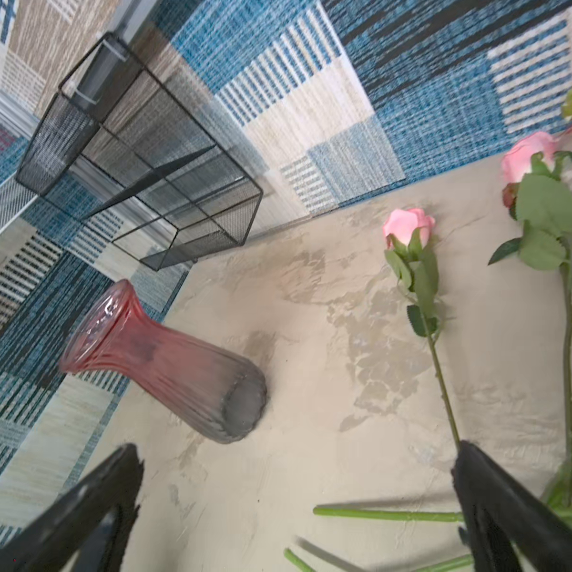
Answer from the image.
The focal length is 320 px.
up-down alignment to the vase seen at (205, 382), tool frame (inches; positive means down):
6.9
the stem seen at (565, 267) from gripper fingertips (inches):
11.6
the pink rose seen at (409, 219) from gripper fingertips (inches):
13.4
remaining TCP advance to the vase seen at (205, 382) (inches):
8.7
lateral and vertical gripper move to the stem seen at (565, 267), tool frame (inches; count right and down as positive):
(9.0, 0.9)
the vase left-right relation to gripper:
left
